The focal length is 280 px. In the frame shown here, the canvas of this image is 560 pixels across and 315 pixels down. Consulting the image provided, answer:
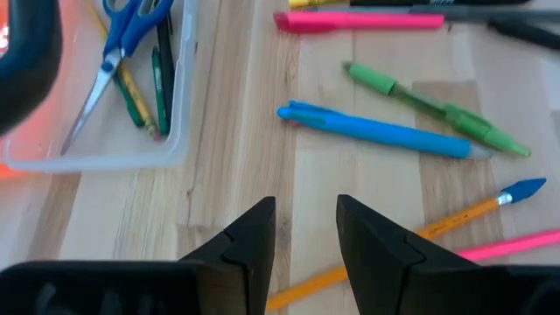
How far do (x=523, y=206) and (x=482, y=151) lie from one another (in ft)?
0.137

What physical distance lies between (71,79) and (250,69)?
0.170 m

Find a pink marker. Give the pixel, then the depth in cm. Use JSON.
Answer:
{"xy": [359, 22], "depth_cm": 23.5}

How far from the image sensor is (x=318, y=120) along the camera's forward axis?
0.207 metres

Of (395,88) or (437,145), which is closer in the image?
(437,145)

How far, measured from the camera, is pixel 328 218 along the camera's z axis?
0.196 meters

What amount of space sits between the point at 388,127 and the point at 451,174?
0.174ft

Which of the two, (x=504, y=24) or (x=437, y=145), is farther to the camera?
(x=504, y=24)

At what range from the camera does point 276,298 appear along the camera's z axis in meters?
0.183

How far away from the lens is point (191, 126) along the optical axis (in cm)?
23.3

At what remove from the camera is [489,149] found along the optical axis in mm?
195

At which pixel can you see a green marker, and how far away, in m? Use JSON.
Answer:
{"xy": [437, 108], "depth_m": 0.202}

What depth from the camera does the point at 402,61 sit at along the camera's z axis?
0.739 feet

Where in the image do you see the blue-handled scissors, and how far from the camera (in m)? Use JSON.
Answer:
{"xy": [123, 44], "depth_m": 0.244}

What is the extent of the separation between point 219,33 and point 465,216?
9.68 inches

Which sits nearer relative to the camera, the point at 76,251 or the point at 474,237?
the point at 474,237

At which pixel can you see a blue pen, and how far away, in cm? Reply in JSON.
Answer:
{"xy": [376, 130], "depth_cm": 19.8}

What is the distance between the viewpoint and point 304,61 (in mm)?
238

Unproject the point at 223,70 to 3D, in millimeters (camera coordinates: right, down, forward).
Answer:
(-51, -79, 246)

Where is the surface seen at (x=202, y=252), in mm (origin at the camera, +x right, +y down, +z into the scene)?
(-18, 21, 64)

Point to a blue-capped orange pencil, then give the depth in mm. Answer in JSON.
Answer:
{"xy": [455, 217], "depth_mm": 181}

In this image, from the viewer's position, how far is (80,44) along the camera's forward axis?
0.273m
